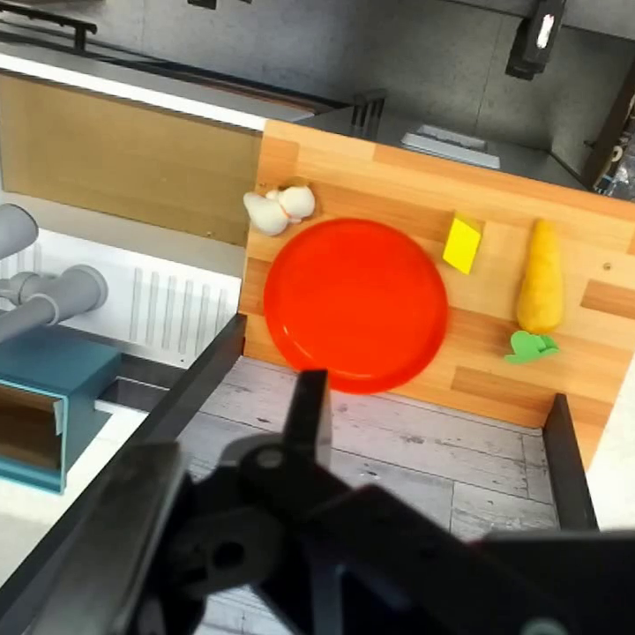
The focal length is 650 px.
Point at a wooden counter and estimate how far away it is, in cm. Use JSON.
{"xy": [486, 369], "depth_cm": 66.1}
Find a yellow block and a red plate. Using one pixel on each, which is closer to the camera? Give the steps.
Yellow block: at (462, 244), depth: about 58.3 cm
Red plate: at (355, 304), depth: about 65.0 cm
Depths: 58.3 < 65.0
Answer: yellow block
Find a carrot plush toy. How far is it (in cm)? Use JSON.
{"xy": [541, 280], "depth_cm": 59.6}
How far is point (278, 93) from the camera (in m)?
1.121
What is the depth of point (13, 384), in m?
0.623
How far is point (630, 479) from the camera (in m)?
1.336
